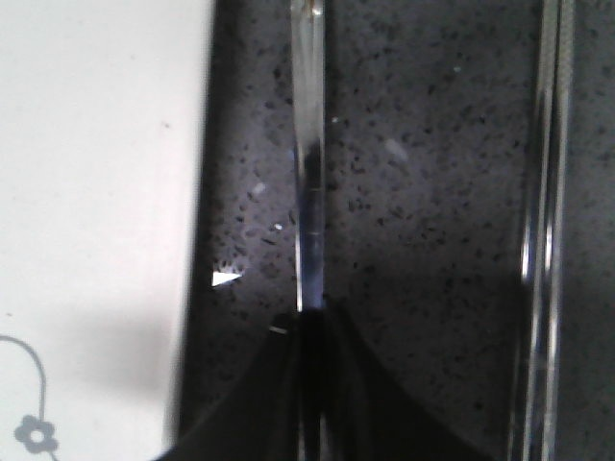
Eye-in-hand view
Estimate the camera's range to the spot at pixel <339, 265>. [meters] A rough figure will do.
0.13 m
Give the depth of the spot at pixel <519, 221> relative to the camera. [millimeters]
127 mm
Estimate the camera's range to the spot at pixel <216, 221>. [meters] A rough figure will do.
0.13 m
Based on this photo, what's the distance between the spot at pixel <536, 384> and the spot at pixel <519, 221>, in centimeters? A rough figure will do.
4 cm
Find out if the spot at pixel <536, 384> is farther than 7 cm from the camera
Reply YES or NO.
YES
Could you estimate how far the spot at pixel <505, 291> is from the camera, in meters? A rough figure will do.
0.13 m
